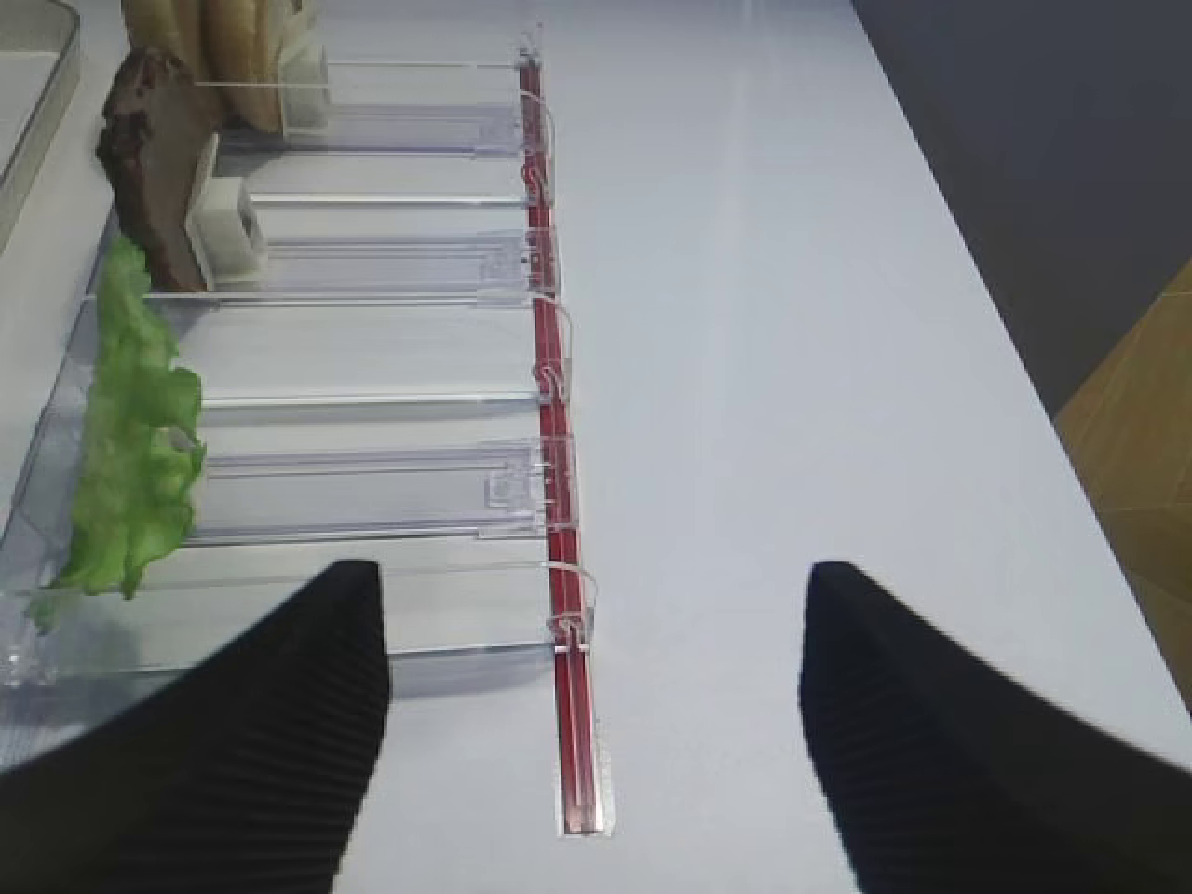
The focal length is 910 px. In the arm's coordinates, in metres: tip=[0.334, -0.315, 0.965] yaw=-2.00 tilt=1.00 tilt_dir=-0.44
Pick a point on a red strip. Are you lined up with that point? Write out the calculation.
Red strip: at (563, 554)
Going straight down, the gripper lands at: (578, 887)
Error right in the image ~ -0.008 m
Error up in the image ~ 0.105 m
Image right, in the arm's axes = (cos(yaw), sin(yaw)) = (cos(-2.00), sin(-2.00)) = (-0.416, -0.909)
Image up, in the arm's axes = (-sin(yaw), cos(yaw)) = (0.909, -0.416)
Move = error right * image right + error up * image up = -0.008 * (-0.416, -0.909) + 0.105 * (0.909, -0.416) = (0.099, -0.036) m
New position = tip + move = (0.334, -0.315) + (0.099, -0.036) = (0.433, -0.351) m
Distance to move = sqrt(0.099**2 + (-0.036)**2) = 0.105 m
Lined up (within 0.02 m)? 0.105 >= 0.02, so no
